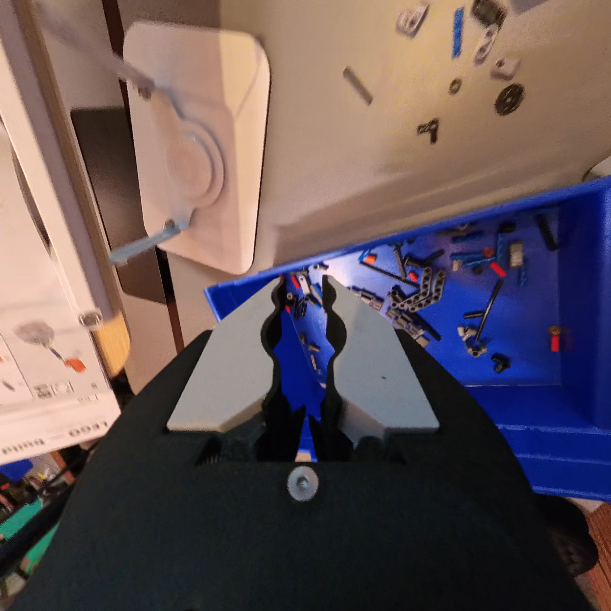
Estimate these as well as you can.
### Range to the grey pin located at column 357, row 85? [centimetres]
20.9 centimetres

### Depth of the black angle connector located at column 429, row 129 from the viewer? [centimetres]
20.4 centimetres

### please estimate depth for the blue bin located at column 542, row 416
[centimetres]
22.9 centimetres

